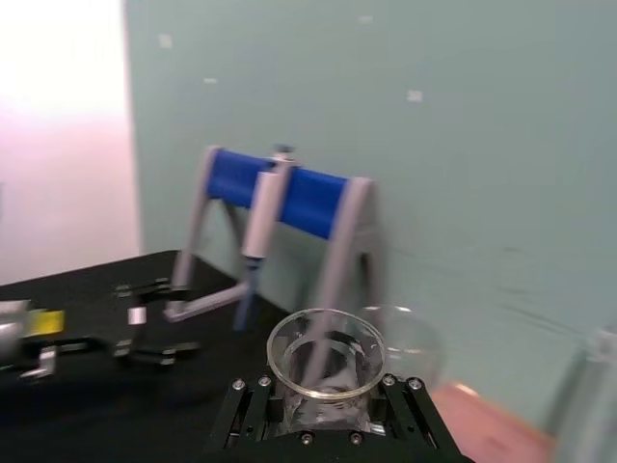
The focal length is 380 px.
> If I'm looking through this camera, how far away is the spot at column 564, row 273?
13.7 inches.
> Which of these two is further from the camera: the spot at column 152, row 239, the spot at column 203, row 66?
The spot at column 152, row 239.
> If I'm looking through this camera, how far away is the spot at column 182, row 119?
31.6 inches.
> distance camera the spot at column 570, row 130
12.8 inches.
